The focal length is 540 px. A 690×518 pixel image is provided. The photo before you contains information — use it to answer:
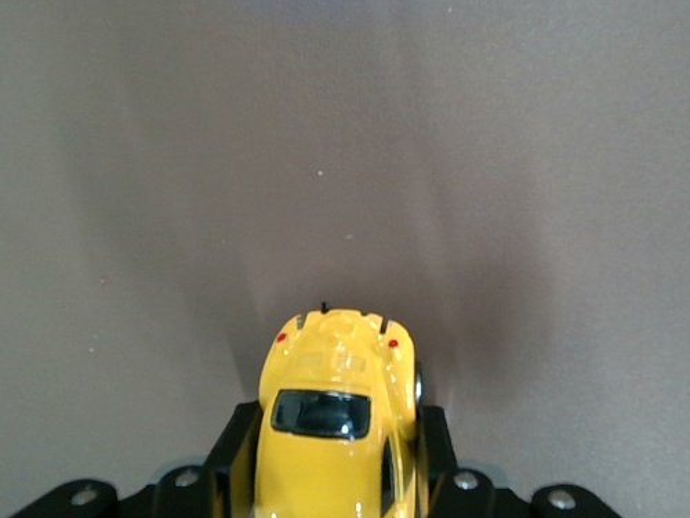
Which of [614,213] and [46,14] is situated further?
[46,14]

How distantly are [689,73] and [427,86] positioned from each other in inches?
2.69

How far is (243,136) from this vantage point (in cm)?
16.4

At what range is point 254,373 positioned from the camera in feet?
0.58

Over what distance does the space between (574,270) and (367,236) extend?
60mm

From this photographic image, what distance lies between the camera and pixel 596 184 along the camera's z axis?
14.1cm

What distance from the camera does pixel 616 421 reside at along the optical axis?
0.15 metres

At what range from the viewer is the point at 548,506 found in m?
0.10

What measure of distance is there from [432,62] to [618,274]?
0.257ft

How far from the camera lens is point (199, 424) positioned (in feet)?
0.61

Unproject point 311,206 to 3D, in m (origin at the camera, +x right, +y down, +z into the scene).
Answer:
(-0.010, -0.016, 0.162)

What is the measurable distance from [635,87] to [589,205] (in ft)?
0.11

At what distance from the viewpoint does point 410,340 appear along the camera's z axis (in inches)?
6.05

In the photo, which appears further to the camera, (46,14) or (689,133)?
(46,14)

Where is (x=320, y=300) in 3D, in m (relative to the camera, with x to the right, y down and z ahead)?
(-0.007, 0.013, 0.167)

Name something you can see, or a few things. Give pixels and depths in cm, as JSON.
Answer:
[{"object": "yellow beetle car", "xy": [334, 445], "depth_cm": 13.7}]

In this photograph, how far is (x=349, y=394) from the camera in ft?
0.46
